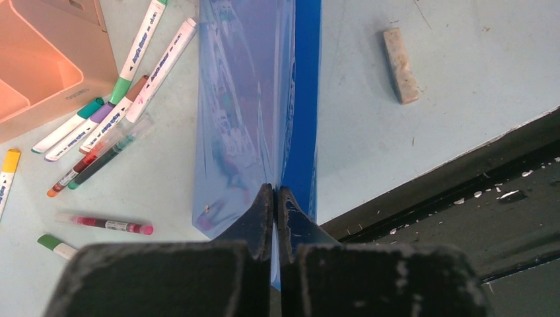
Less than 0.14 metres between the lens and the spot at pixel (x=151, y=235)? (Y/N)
N
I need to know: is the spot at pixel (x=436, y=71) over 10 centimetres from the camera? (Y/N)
Y
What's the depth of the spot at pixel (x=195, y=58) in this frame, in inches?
10.9 inches
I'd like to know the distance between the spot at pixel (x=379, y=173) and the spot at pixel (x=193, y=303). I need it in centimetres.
22.0 centimetres
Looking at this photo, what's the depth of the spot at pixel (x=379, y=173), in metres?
0.231 metres
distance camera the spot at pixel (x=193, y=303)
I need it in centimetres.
3.0 centimetres
